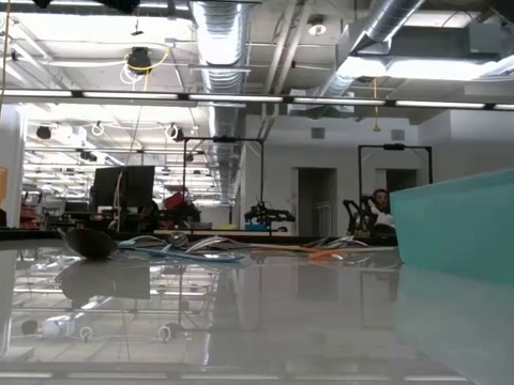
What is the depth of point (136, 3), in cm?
40.6
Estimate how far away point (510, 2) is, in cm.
18.6
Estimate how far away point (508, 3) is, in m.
0.188
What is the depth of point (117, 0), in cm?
41.0
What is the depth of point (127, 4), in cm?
41.8
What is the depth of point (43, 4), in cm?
42.1
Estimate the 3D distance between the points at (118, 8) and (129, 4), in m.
0.014
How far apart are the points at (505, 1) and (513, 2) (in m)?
0.006
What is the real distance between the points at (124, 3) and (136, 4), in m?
0.019
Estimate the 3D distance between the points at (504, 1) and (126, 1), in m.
0.363
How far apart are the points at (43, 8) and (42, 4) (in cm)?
0.5
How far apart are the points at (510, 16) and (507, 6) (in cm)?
0.5
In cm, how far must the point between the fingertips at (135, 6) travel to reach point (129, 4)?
0.9
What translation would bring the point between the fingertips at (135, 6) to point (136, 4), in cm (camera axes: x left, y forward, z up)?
-0.4, -1.1, -0.3
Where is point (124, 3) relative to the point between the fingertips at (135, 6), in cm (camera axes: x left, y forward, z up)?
1.2, -0.2, 0.3
